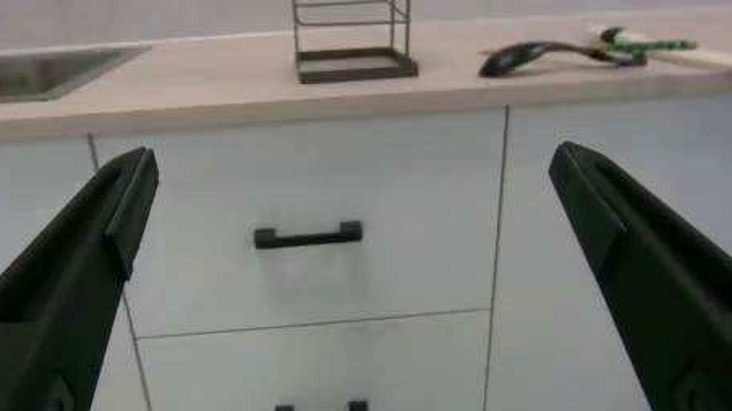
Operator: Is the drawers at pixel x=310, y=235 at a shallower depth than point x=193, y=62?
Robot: yes
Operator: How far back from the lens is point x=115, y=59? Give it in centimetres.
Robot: 71.9 cm
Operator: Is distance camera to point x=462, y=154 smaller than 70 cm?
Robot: yes
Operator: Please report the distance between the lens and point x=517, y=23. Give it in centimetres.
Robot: 105.0 cm
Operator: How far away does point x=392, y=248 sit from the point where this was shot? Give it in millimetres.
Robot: 523 mm
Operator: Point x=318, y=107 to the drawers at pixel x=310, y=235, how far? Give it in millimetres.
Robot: 116 mm
